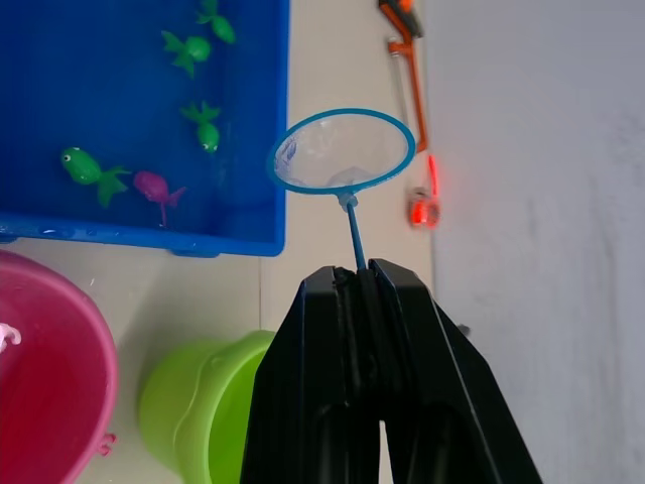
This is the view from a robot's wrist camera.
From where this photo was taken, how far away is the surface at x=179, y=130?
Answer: 287 mm
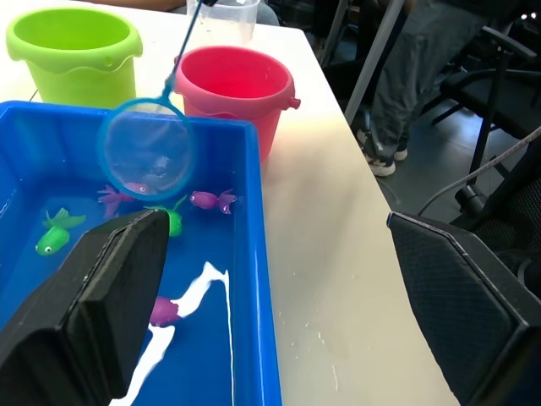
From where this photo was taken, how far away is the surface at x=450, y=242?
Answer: 72 mm
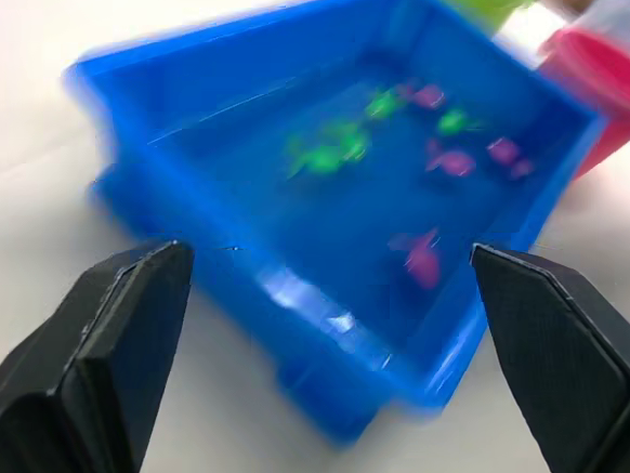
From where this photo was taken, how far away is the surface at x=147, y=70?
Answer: 180 mm
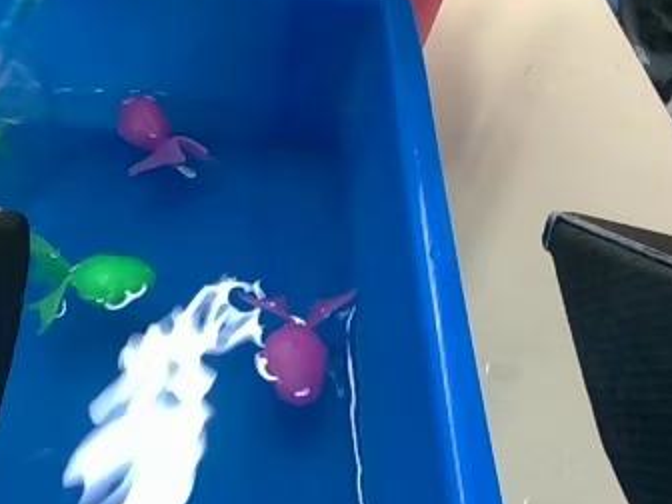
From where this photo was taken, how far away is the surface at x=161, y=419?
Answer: 198 mm
